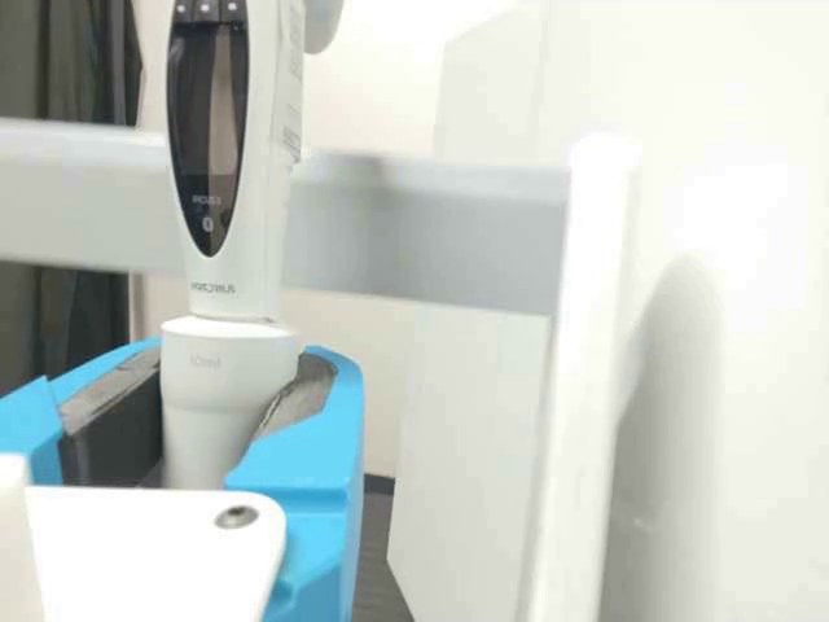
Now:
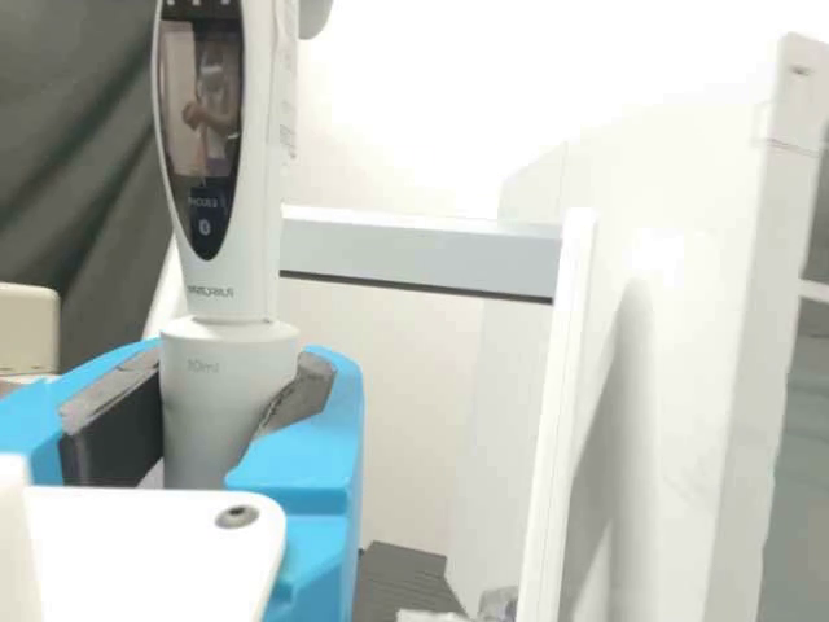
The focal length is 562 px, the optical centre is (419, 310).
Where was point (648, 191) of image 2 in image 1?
[721, 99]
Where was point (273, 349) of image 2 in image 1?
moved
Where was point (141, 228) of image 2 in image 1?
out of view
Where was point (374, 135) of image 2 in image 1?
out of view
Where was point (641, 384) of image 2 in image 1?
[695, 444]
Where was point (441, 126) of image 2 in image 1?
out of view
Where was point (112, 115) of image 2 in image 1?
out of view
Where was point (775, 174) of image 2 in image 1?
out of view
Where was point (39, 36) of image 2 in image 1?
out of view
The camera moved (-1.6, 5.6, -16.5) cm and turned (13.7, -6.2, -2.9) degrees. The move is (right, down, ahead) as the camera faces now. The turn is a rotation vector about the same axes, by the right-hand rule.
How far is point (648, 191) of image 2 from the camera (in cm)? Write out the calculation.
Same point in image 1: (721, 99)
Lens distortion: small
Corrected for the turn = (721, 99) rotated by (-13.7, 6.2, 2.9) degrees = (792, 250)
Shift in x = 792 - 648 = 144 px
Pixels from centre = 792 - 419 = 373 px
Depth = (focal length * move right - pixels from centre * move ahead) / shift = (562 * (-1.6) - 373 * (-16.5)) / 144 = (-899.2 - (-6154.5)) / 144 = 5255.3 / 144 = 36.5 cm
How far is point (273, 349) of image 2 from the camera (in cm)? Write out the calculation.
Same point in image 1: it moved, so can't triangulate
Depth ~ 10.6 cm
